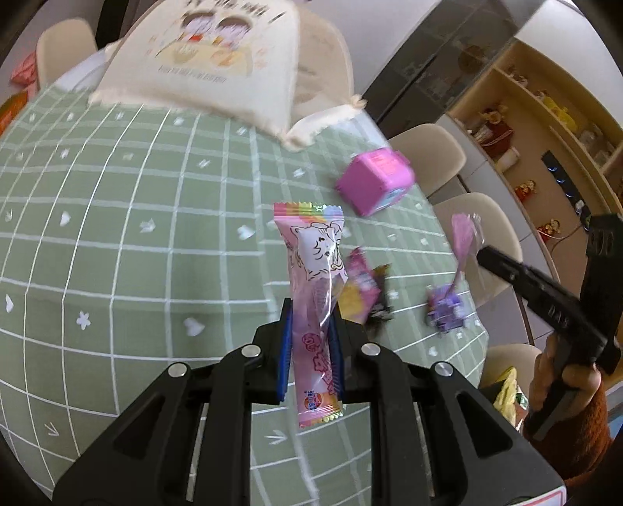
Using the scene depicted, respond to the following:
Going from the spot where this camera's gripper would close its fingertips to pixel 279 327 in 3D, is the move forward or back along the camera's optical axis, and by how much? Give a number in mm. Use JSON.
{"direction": "back", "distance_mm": 37}

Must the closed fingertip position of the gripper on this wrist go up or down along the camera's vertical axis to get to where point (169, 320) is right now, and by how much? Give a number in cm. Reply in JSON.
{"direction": "down", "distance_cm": 2.1}

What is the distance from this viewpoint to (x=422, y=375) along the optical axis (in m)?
0.069

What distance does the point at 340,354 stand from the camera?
77mm

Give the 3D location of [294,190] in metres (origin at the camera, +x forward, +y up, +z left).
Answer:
(0.305, 0.075, 0.019)

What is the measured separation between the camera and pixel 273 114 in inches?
12.84

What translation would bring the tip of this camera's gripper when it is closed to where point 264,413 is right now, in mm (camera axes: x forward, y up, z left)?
(24, -96, 35)

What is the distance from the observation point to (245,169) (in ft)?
0.919

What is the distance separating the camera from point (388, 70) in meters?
1.426

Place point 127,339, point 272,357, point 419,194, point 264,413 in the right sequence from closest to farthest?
point 272,357 < point 127,339 < point 264,413 < point 419,194

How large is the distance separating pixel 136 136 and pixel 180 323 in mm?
241

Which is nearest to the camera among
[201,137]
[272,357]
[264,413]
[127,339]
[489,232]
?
[272,357]

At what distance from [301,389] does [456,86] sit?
1597 mm

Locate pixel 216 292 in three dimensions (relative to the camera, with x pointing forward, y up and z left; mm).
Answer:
(190, -37, 79)

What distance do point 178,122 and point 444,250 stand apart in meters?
0.531

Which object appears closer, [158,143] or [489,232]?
[158,143]

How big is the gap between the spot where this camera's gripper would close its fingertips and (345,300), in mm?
115

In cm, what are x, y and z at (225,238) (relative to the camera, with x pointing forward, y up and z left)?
(22.0, 1.0, 8.1)

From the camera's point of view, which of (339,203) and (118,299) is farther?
(339,203)

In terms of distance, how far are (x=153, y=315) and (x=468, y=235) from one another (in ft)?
0.864

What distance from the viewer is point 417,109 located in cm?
124.2

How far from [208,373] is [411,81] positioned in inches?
72.10

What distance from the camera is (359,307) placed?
0.240m

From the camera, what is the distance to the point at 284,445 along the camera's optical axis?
145 millimetres

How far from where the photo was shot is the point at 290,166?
328 mm

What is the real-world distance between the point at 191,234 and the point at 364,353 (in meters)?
0.189
